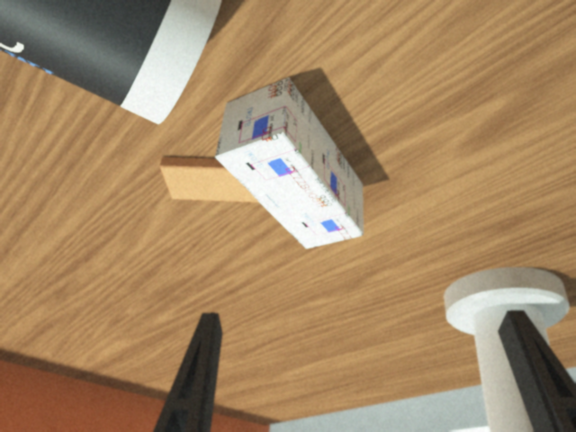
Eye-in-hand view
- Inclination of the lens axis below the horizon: 35 deg
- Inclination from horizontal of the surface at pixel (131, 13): 45 deg
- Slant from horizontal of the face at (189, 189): 0 deg
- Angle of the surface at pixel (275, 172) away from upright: 90 deg
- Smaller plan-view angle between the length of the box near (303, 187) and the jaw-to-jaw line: 62 deg
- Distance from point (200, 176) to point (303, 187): 0.08 m
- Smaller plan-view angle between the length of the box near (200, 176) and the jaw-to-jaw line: 0 deg
